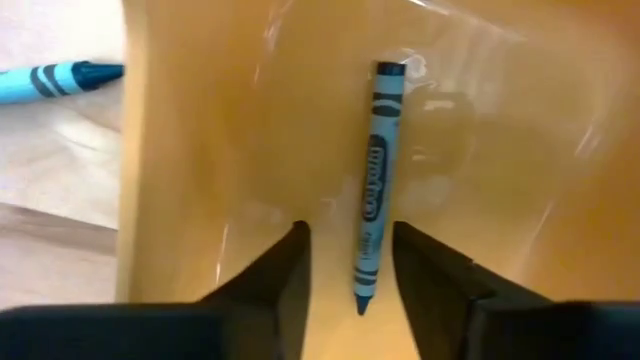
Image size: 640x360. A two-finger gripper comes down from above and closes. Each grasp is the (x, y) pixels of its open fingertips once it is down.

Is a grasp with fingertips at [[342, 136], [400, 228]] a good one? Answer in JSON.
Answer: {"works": false, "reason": "slips"}

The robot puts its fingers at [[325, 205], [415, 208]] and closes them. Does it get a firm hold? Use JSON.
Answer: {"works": true}

